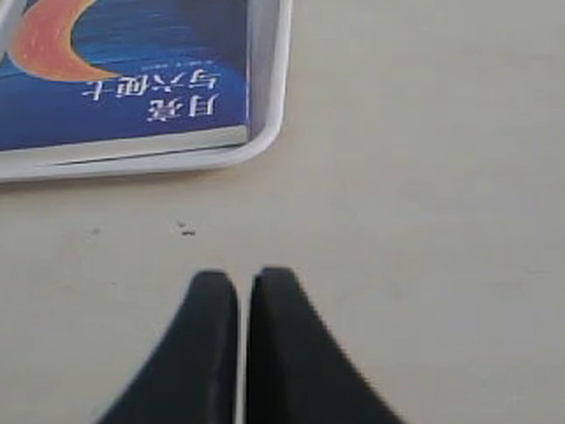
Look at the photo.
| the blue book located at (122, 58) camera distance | 0.48 m |
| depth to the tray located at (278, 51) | 0.47 m |
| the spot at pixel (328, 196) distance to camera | 0.39 m |
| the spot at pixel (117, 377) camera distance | 0.33 m |
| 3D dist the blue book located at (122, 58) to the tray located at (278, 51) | 0.09 m |
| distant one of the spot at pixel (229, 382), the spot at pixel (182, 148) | the spot at pixel (182, 148) |
